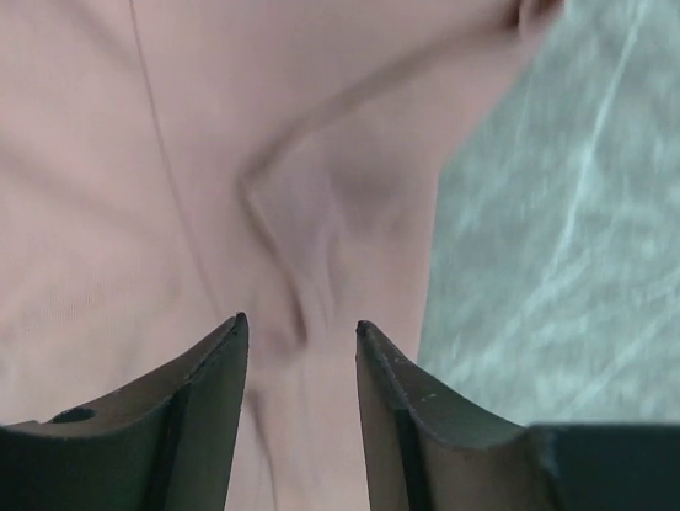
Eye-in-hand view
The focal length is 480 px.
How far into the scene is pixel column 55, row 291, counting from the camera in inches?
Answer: 7.9
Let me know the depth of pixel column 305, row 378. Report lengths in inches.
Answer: 10.3
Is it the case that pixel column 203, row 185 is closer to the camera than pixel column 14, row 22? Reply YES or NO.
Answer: NO
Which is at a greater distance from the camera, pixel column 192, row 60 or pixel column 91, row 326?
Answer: pixel column 91, row 326
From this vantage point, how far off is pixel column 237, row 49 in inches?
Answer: 7.1
